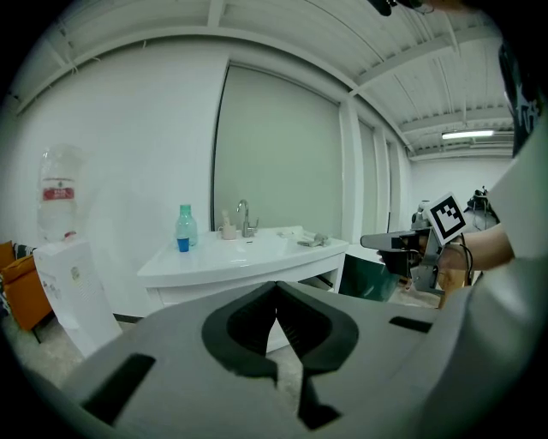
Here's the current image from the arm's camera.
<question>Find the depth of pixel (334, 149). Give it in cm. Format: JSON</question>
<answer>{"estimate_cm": 146.3}</answer>
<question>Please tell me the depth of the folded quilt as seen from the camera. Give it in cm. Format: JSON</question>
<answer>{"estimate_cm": null}</answer>
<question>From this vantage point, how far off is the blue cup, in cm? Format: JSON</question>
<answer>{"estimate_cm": 58.0}</answer>
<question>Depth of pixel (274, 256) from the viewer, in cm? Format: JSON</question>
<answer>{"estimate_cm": 52.7}</answer>
